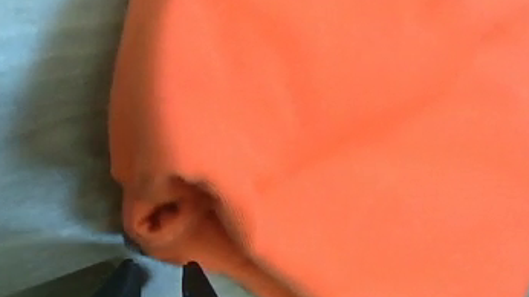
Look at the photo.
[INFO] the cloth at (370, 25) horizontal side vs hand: Right
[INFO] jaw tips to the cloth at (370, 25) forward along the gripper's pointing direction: 2.2 inches
